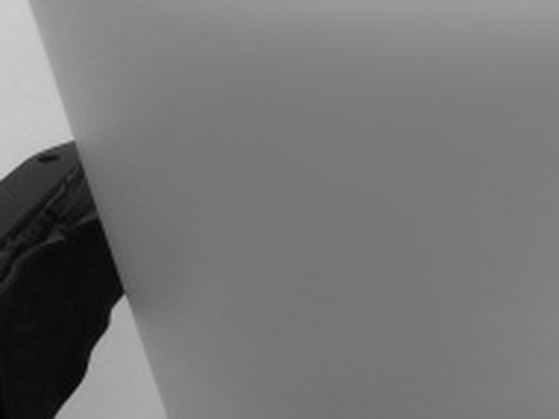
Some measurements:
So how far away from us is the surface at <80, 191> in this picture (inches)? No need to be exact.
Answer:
3 in
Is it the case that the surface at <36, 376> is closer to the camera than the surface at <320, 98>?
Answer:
no
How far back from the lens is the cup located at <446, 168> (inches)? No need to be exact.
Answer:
2 in
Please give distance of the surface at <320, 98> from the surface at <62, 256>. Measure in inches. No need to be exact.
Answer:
2 in
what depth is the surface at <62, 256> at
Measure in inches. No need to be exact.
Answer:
3 in
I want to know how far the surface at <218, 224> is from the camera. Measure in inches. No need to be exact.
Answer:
2 in
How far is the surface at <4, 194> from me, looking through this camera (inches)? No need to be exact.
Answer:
3 in
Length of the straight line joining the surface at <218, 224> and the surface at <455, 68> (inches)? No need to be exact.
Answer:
1 in
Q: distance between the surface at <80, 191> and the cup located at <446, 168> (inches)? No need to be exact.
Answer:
2 in
